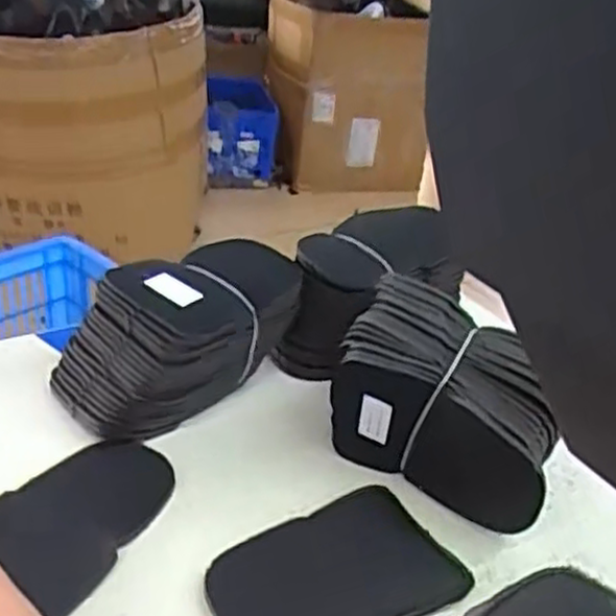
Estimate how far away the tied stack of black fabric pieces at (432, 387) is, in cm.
54.4
